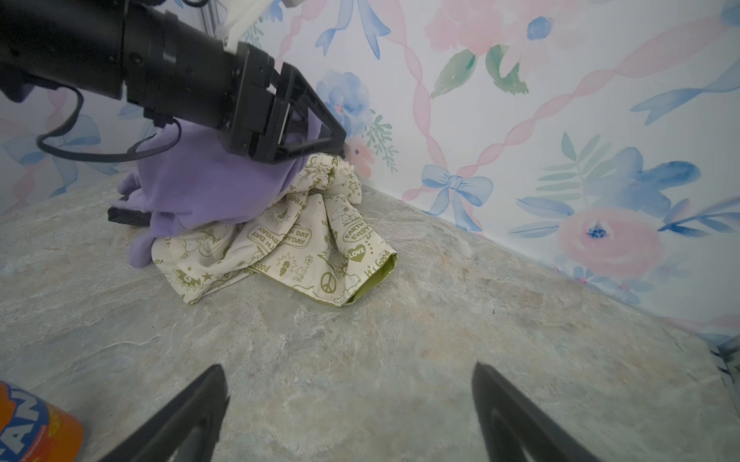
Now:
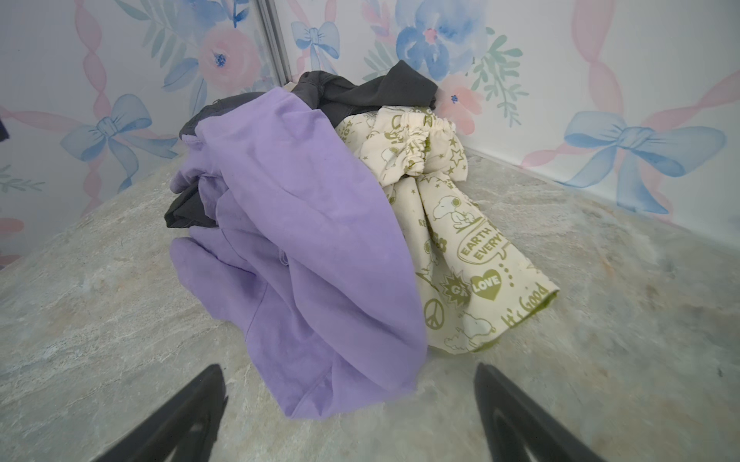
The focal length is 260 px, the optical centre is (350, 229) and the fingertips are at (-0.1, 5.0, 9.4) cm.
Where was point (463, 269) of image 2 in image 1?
[345, 247]
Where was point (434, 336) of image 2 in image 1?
[327, 296]
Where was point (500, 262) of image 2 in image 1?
[366, 240]
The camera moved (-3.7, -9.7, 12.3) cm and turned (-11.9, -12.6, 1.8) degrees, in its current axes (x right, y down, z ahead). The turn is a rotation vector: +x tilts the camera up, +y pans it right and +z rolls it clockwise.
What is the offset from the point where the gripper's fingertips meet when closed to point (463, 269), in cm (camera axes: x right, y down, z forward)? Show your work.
In image 1: (345, 247)
Lens distortion: small
With the camera's turn undone = (345, 247) rotated by (11.9, 12.6, -1.8) degrees = (403, 192)
Disparity in y = 192 - 269 = -77 px
Pixels from centre = 192 - 229 = -37 px
Depth = (focal length * move down - pixels from centre * move ahead) / disparity = (260 * (-9.7) - (-37) * 12.3) / (-77) = (-2522 - (-455.1)) / (-77) = -2066.9 / (-77) = 26.8 cm
Right of the camera ≈ 11.7 cm
Down from the camera ≈ 3.8 cm
From the fingertips = (right, down, depth) - fingertips = (11.7, 3.8, 26.8) - (-0.1, 5.0, 9.4) = (11.8, -1.2, 17.4) cm
Would the fingertips close on that exact spot? no
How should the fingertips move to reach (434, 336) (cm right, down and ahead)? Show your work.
In image 1: (327, 296)
Lens distortion: small
With the camera's turn undone = (327, 296) rotated by (11.9, 12.6, -1.8) degrees = (386, 240)
Disparity in y = 240 - 336 = -96 px
Pixels from centre = 240 - 229 = 11 px
Depth = (focal length * move down - pixels from centre * move ahead) / disparity = (260 * (-9.7) - 11 * 12.3) / (-96) = (-2522 - 135.3) / (-96) = -2657.3 / (-96) = 27.7 cm
Right of the camera ≈ 9.0 cm
Down from the camera ≈ 10.7 cm
From the fingertips = (right, down, depth) - fingertips = (9.0, 10.7, 27.7) - (-0.1, 5.0, 9.4) = (9.1, 5.7, 18.3) cm
Would the fingertips close on that exact spot? no
